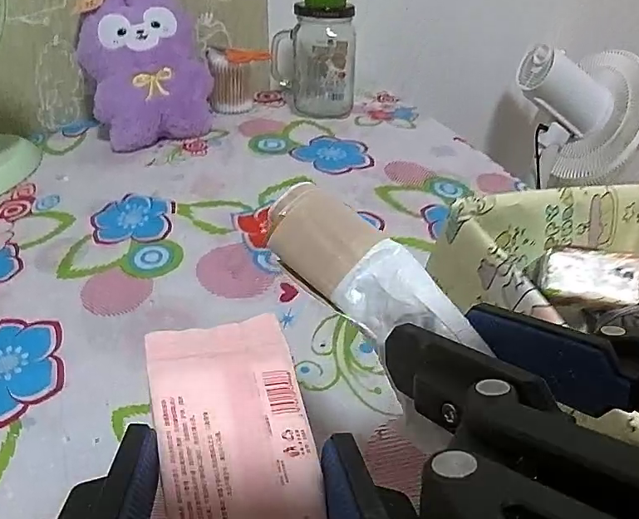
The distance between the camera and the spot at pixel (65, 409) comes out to 25.6cm.
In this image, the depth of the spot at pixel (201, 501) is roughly 10.4cm.
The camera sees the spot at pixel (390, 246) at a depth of 14.7cm.
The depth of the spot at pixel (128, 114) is 51.3cm.
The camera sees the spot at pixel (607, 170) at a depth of 72.5cm.
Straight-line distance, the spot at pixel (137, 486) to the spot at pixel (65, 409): 20.3cm.
